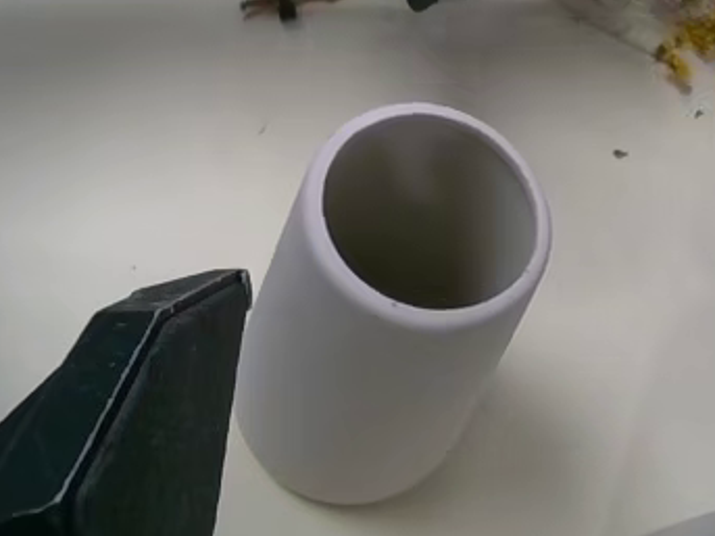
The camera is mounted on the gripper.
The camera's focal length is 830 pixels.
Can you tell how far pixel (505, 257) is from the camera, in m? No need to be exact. 0.20 meters
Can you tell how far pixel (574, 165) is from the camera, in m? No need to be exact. 0.38 meters
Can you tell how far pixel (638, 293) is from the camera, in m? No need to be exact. 0.36 meters
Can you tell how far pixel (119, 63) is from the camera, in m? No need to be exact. 0.35 meters
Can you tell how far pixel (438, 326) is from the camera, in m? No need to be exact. 0.17 meters
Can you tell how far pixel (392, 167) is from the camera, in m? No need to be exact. 0.21 meters
